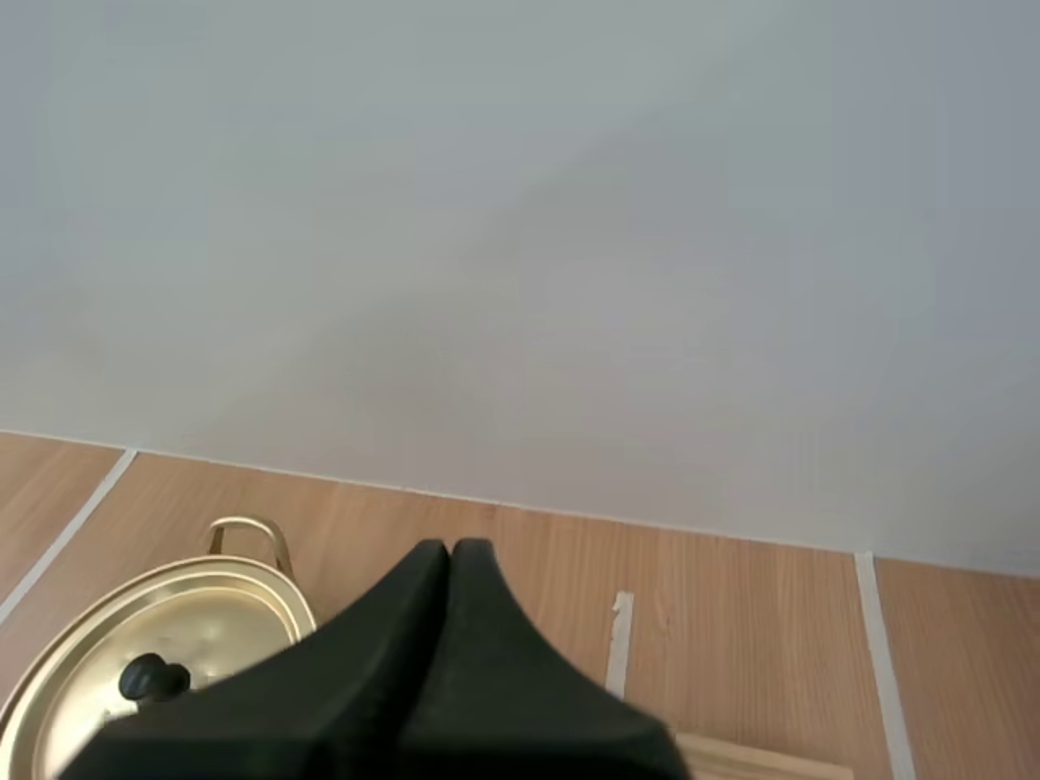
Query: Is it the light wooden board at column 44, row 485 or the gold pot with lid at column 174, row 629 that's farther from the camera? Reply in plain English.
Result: The light wooden board is the farther one.
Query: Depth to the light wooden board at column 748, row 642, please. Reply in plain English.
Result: Around 411 millimetres.
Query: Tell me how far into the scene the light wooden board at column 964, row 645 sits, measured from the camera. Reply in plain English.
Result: It's 399 millimetres away.
